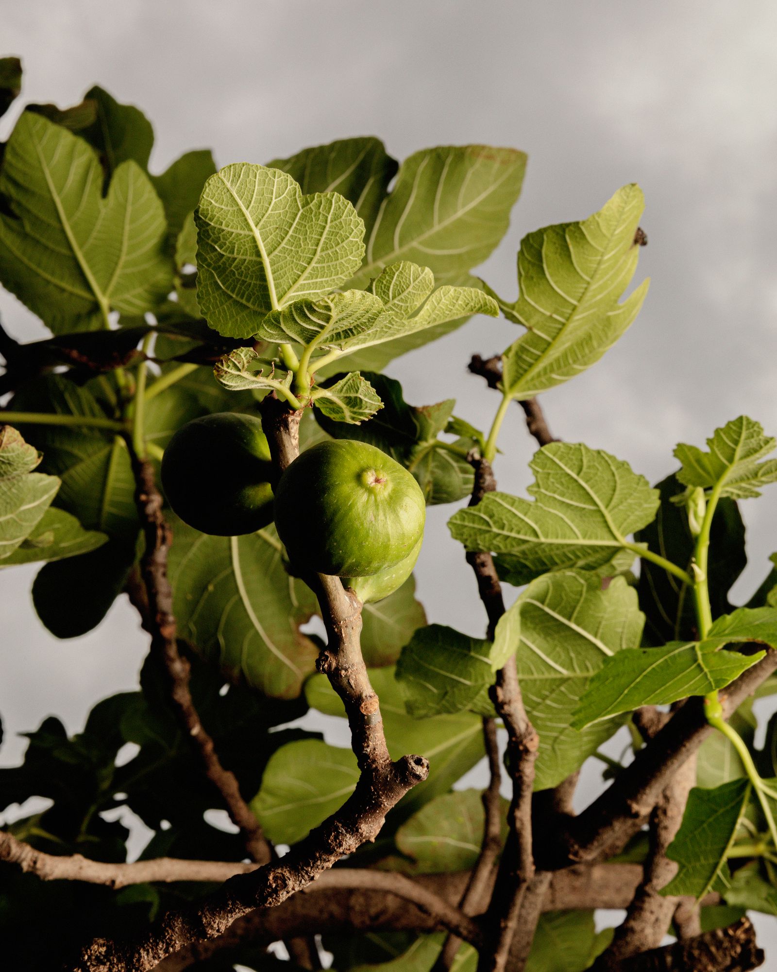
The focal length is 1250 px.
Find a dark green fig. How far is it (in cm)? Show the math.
Pixel: (219, 474)
Edges: (207, 415), (233, 535)
Size in the image = √((233 − 207)² + (535 − 415)²) = 123 px
Actual size ≈ 4.0 cm
Depth = focal length × actual size ÷ size in the image = 1250 × 4.0 ÷ 123 = 40.7 cm
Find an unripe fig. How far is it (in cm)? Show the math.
Pixel: (348, 509)
Edges: (275, 497), (424, 521)
Size in the image = √((424 − 275)² + (521 − 497)²) = 151 px
Actual size ≈ 4.4 cm
Depth = focal length × actual size ÷ size in the image = 1250 × 4.4 ÷ 151 = 36.4 cm
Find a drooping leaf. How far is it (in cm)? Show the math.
Pixel: (373, 312)
Edges: (256, 331), (491, 298)
Size in the image = √((491 − 256)² + (331 − 298)²) = 237 px
Actual size ≈ 7.5 cm
Depth = focal length × actual size ÷ size in the image = 1250 × 7.5 ÷ 237 = 39.6 cm
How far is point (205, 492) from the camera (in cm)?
40.3
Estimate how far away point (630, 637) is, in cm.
58.2
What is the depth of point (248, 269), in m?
0.40
